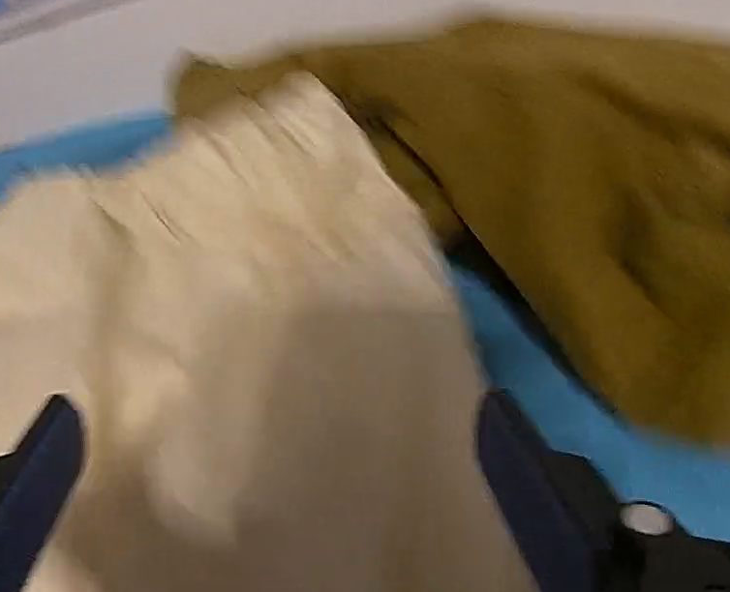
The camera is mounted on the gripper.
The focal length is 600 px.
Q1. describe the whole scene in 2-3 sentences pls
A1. A blurry close-up from a gripper camera shows a cream or beige piece of fabric with a gathered edge, with a crumpled olive-brown cloth to its upper right. Both lie on a blue surface, with a pale area beyond it at the top. Dark gripper fingers show at the lower left and lower right.

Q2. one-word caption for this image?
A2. Fabrics

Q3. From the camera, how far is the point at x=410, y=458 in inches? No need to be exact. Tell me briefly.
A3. 6 inches or so.

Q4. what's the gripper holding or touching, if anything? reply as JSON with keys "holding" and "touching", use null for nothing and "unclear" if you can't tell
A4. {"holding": "unclear", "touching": "unclear"}

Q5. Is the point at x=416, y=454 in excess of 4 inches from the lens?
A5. Yes

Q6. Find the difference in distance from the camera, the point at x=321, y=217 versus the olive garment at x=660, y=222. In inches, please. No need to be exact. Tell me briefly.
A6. The point at x=321, y=217 sits 2 inches further back.

